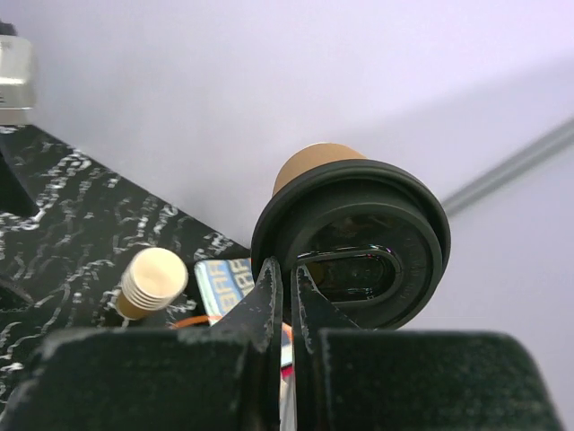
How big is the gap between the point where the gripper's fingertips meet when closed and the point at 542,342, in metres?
0.463

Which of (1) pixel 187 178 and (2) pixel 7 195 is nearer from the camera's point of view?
(2) pixel 7 195

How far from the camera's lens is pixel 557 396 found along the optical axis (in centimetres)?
40.5

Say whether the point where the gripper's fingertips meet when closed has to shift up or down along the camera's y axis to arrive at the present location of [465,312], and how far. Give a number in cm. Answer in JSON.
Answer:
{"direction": "down", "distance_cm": 12.9}

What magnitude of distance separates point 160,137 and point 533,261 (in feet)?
2.241

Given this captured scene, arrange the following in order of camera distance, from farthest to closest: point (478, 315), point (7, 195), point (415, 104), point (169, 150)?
point (169, 150) → point (415, 104) → point (478, 315) → point (7, 195)

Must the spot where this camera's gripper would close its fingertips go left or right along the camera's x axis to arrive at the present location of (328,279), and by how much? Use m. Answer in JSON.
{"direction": "right", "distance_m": 0.018}

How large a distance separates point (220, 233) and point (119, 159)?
0.280m

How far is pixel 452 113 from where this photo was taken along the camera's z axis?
57.6 centimetres

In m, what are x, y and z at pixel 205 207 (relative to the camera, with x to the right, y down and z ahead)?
(-0.197, -0.027, 0.818)

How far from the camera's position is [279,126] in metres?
0.641

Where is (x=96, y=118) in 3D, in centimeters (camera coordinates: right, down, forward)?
(-38.2, -19.7, 68.5)

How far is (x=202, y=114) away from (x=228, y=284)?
35.0 cm

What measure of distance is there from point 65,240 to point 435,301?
0.673 metres

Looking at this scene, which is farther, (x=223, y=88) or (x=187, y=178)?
(x=187, y=178)

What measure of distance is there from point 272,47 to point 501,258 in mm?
492

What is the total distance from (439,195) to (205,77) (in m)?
0.490

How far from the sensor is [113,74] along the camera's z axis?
61.5 centimetres

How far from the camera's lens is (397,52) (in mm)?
525

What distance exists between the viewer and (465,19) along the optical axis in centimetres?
48.2

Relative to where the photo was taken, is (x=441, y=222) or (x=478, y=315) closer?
(x=441, y=222)

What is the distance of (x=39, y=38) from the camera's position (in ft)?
1.923

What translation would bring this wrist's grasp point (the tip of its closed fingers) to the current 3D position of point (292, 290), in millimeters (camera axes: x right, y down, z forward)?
(2, 2, -41)

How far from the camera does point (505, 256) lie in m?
0.552

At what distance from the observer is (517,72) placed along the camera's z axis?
0.518 metres

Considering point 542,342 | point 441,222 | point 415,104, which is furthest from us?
point 415,104

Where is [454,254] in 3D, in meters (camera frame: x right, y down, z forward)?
(0.297, 0.064, 0.634)
